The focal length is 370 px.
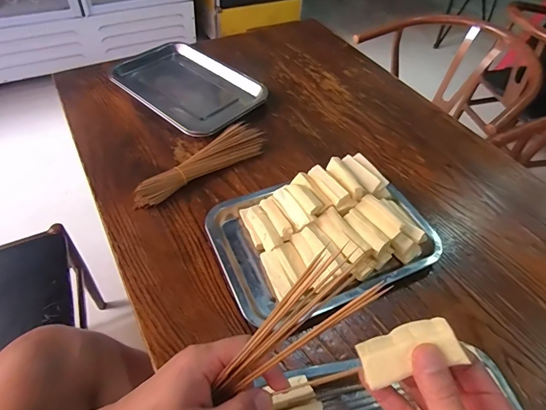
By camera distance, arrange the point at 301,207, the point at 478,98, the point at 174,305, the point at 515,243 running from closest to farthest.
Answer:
the point at 174,305, the point at 301,207, the point at 515,243, the point at 478,98

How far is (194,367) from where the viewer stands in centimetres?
28.8

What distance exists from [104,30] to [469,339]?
1990 millimetres

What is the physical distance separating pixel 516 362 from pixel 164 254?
46.5cm

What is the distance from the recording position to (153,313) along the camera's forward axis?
463 millimetres

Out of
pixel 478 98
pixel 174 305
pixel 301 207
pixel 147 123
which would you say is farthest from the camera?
pixel 478 98

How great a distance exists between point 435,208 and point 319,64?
45.8 cm

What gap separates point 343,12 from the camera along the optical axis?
2.526 metres

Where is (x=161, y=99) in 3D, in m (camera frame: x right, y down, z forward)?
(-0.268, -0.254, 0.862)

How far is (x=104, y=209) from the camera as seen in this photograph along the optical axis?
1.819 ft

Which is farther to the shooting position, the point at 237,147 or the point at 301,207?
the point at 237,147

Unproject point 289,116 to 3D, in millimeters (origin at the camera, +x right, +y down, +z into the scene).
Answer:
(32, -180, 739)

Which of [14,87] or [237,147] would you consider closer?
[237,147]

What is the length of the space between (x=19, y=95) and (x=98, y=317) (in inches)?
48.86

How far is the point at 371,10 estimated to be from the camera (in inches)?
100.09

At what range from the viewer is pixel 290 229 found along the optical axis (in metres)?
0.514

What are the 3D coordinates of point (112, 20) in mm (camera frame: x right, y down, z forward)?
(-803, -923, 1764)

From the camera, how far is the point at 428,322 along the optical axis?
0.283 meters

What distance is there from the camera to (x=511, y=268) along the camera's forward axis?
56.1 cm

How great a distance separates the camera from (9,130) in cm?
164.9

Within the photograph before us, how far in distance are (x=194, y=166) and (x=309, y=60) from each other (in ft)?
1.512

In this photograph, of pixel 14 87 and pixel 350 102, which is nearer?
pixel 350 102

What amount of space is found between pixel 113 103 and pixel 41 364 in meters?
0.483
